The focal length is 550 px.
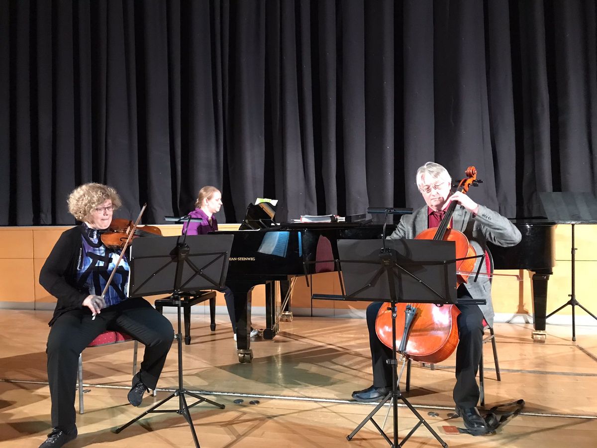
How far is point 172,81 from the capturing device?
538 centimetres

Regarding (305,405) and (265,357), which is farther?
(265,357)

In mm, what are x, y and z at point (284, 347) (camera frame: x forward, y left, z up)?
(3881, 97, -871)

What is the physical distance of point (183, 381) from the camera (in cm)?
313

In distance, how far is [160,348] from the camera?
8.57 feet

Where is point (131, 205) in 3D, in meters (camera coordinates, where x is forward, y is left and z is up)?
(5.46, 1.67, 0.18)

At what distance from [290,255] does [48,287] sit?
1.28 m

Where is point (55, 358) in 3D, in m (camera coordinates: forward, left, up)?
(2.30, 1.02, -0.56)

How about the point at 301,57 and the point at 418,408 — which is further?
the point at 301,57

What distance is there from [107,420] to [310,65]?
357 cm

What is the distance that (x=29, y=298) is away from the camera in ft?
18.1

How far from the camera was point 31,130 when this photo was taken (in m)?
5.77

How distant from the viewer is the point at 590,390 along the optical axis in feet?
9.41

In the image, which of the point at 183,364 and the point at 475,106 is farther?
the point at 475,106

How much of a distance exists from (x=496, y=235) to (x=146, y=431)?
1835 millimetres

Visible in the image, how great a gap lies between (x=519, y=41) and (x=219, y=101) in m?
2.74

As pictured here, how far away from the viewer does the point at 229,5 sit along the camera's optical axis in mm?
5258

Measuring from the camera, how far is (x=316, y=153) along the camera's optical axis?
16.9 feet

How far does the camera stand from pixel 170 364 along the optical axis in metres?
3.49

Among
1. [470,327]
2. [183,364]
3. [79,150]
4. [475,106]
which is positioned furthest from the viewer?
[79,150]

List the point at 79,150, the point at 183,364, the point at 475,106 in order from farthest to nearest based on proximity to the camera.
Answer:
the point at 79,150 → the point at 475,106 → the point at 183,364

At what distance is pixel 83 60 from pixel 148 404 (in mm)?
4036

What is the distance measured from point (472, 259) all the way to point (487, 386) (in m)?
0.90
